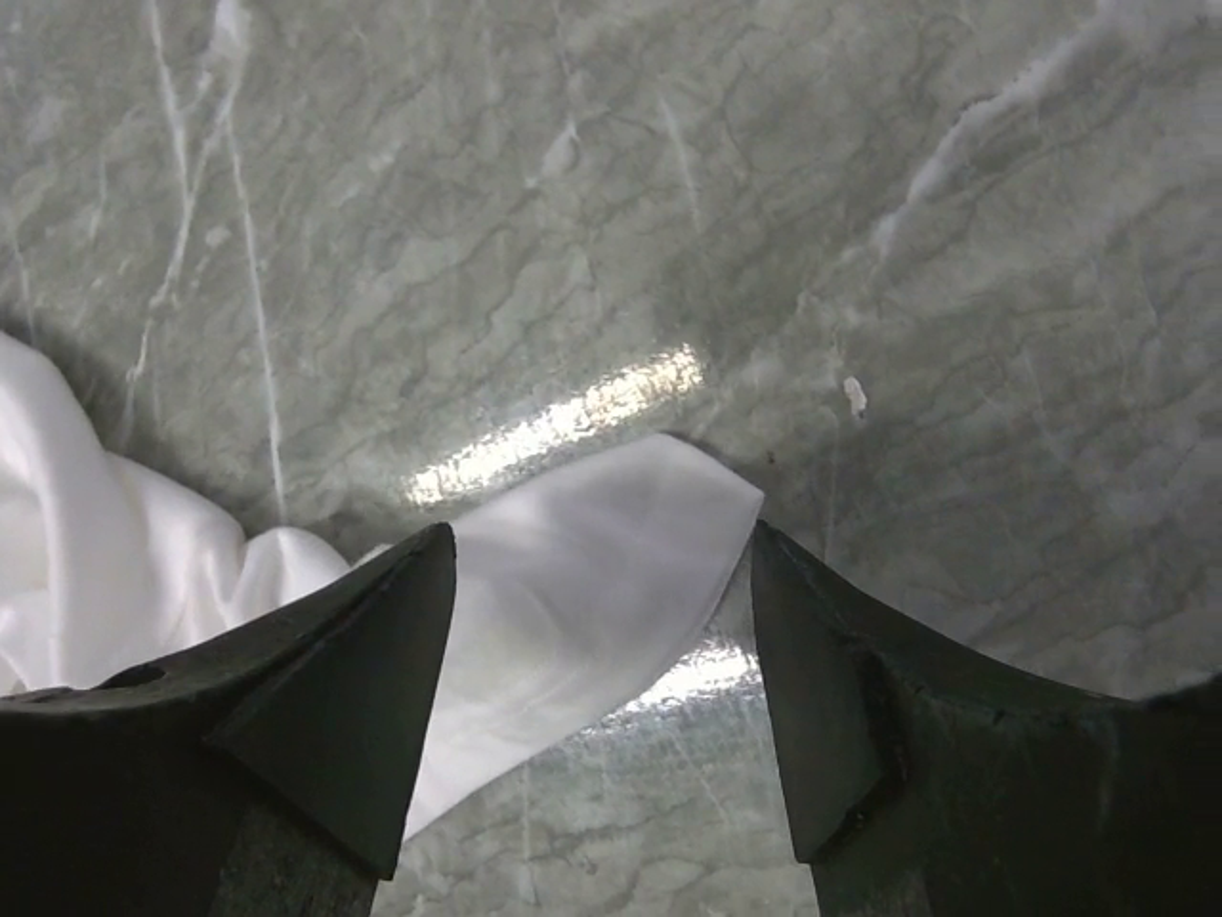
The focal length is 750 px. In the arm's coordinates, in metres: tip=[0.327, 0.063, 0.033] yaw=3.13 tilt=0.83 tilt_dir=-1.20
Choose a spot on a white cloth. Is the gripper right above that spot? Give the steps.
White cloth: pixel (596, 568)
Where the gripper would land: (642, 525)
Gap right in the image ≈ -0.011 m
Gap up in the image ≈ -0.010 m
Image right, in the arm's axes = (cos(yaw), sin(yaw)) = (cos(3.13), sin(3.13)) = (-1.000, 0.012)
Image up, in the arm's axes = (-sin(yaw), cos(yaw)) = (-0.012, -1.000)
Move = gap right × image right + gap up × image up = -0.011 × (-1.000, 0.012) + (-0.010) × (-0.012, -1.000) = (0.011, 0.010) m
Goal = tip + move = (0.327, 0.063) + (0.011, 0.010) = (0.338, 0.073) m
Distance to move = √(0.011² + 0.010²) = 0.015 m
Lined up (within 0.02 m)? 0.015 < 0.02, so yes
